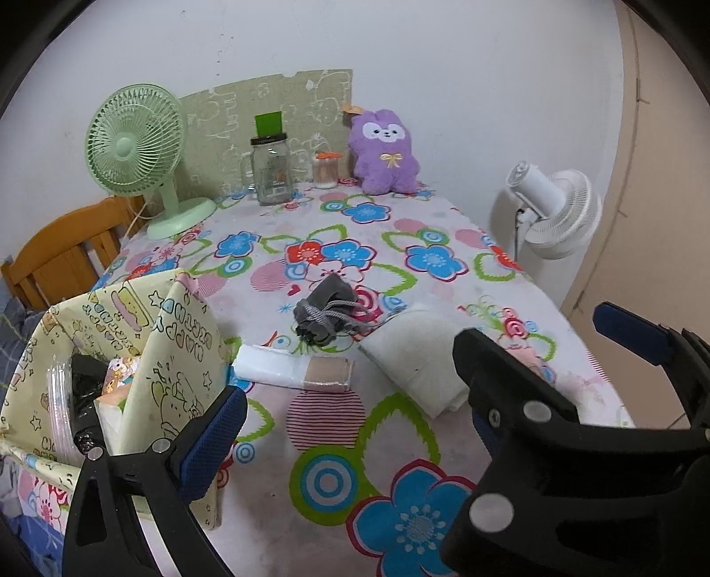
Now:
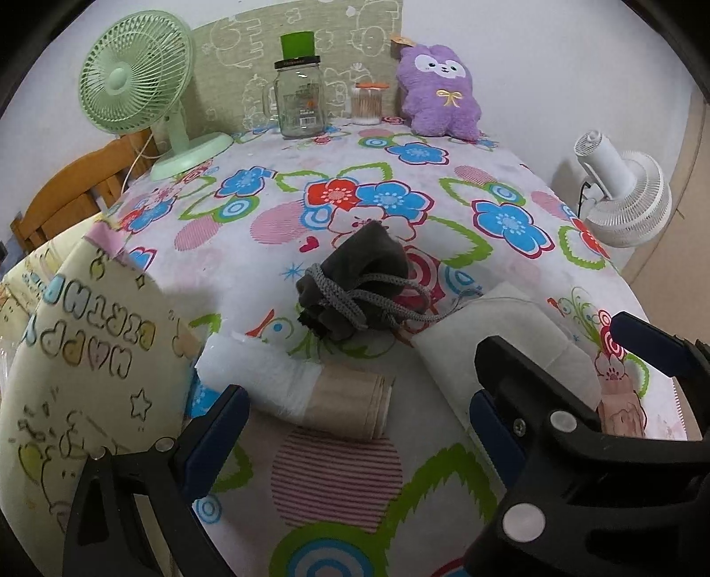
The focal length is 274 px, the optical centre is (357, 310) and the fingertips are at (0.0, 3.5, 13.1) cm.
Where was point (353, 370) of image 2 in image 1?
[329, 357]
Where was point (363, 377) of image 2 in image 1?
[335, 360]
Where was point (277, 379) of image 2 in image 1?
[285, 367]
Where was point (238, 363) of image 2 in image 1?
[259, 361]
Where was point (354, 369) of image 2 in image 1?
[329, 359]
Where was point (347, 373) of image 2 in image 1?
[325, 359]
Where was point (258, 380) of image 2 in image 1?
[273, 368]
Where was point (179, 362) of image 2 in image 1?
[222, 362]
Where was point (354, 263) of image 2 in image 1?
[324, 297]
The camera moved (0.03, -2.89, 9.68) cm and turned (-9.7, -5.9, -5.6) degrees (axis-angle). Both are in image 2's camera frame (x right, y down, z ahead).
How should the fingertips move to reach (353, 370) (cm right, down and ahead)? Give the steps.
In image 1: (329, 357)
Lens distortion: small
With the camera's turn undone = (329, 357) rotated by (9.7, 5.9, 5.6) degrees = (355, 309)
Parallax in y = 309 − 370 = -61 px
Pixels from centre = 309 − 310 = -1 px
Depth = (focal length × move down − pixels from centre × move ahead) / parallax = (274 × (-2.89) − (-1) × 9.68) / (-61) = (-791.86 − (-9.68)) / (-61) = -782.18 / (-61) = 12.8 cm
Right of the camera = (x − centre x) × depth / focal length = (353 − 357) × 12.8 / 274 = -0.2 cm
Down from the camera = (y − centre y) × depth / focal length = (370 − 310) × 12.8 / 274 = 2.8 cm
Offset = (right, down, depth) − fingertips = (-0.2, 2.8, 12.8) − (0.0, 3.5, 13.1) = (-0.2, -0.7, -0.3) cm
Would the fingertips close on that exact spot? yes
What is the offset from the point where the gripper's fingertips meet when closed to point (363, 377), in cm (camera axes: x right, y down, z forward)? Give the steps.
In image 1: (335, 360)
Lens distortion: small
With the camera's turn undone = (335, 360) rotated by (9.7, 5.9, 5.6) degrees = (361, 312)
Parallax in y = 312 − 377 = -65 px
Pixels from centre = 312 − 310 = 2 px
Depth = (focal length × move down − pixels from centre × move ahead) / parallax = (274 × (-2.89) − 2 × 9.68) / (-65) = (-791.86 − 19.36) / (-65) = -811.22 / (-65) = 12.5 cm
Right of the camera = (x − centre x) × depth / focal length = (363 − 357) × 12.5 / 274 = 0.3 cm
Down from the camera = (y − centre y) × depth / focal length = (377 − 310) × 12.5 / 274 = 3.1 cm
Offset = (right, down, depth) − fingertips = (0.3, 3.1, 12.5) − (0.0, 3.5, 13.1) = (0.3, -0.4, -0.6) cm
Would the fingertips close on that exact spot? yes
